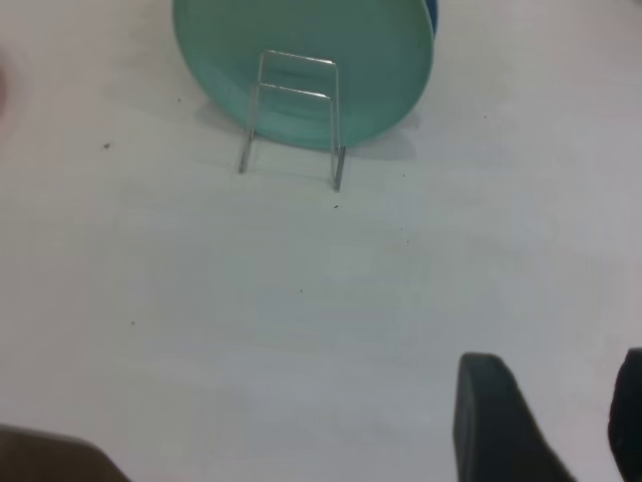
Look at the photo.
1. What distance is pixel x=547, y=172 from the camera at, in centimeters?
55.6 cm
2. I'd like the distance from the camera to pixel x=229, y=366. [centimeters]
44.1 cm
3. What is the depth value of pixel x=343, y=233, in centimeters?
50.7 cm
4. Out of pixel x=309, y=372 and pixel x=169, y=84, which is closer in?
Pixel x=309, y=372
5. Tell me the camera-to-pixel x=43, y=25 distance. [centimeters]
60.9 cm
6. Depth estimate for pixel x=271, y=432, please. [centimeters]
41.9 cm
